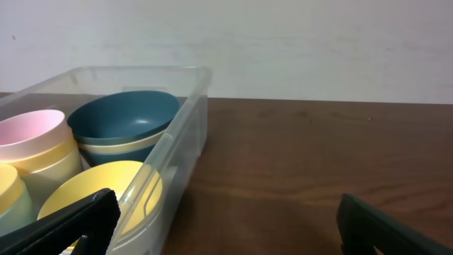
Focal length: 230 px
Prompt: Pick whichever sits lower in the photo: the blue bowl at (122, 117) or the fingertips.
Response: The fingertips.

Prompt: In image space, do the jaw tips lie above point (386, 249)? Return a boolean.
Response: True.

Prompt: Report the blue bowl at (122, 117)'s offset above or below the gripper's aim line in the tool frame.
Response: Down 7.9 centimeters.

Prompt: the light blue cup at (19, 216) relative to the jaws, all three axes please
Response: Left 18.5 centimeters / down 8.8 centimeters / forward 8.0 centimeters.

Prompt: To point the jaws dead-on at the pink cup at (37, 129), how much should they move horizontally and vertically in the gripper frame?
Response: Left 20.9 centimeters / down 3.7 centimeters.

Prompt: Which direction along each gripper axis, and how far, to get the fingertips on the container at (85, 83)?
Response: Left 26.5 centimeters / down 3.5 centimeters / forward 35.3 centimeters.

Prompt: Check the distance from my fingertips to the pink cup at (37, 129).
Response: About 26.3 centimeters.

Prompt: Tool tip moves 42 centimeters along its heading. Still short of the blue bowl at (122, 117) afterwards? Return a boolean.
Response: False

